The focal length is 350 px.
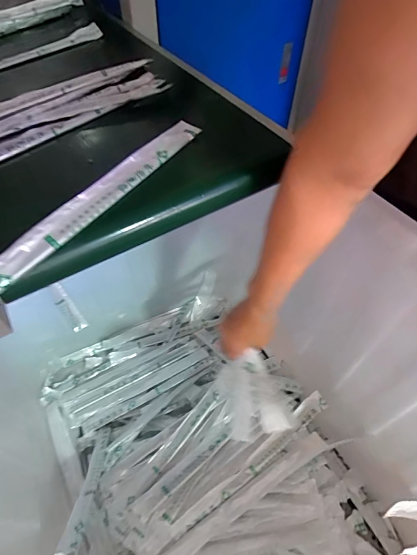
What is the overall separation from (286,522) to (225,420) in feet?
0.500

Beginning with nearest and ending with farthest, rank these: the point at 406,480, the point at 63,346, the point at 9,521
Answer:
the point at 9,521 < the point at 406,480 < the point at 63,346

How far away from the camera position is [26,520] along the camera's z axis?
0.408 metres

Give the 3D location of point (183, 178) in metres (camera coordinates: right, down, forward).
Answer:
(-0.027, -0.101, 0.362)

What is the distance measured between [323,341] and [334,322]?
0.173 ft

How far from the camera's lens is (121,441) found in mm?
547

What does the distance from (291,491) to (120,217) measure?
1.427 feet

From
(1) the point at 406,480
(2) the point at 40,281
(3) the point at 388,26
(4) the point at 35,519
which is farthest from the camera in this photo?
(1) the point at 406,480

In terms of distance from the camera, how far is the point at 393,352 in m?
0.447

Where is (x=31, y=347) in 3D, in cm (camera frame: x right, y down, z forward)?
(-33.5, 13.3, 62.9)

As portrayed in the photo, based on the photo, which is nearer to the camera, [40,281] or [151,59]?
[40,281]

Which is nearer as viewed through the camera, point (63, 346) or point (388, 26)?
point (388, 26)

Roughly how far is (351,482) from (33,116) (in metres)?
0.715

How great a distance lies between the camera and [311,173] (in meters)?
0.297

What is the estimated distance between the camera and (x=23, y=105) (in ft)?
1.459

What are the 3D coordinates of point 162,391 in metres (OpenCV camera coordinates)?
(-0.087, 0.214, 0.633)

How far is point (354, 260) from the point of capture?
1.457 feet

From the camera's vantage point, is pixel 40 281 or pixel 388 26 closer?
pixel 388 26

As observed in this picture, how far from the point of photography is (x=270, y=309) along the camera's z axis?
1.373 ft

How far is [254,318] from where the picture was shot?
0.430 metres

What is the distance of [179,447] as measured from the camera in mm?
515

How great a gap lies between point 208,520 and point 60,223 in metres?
0.424

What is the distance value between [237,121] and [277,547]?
1.786 feet
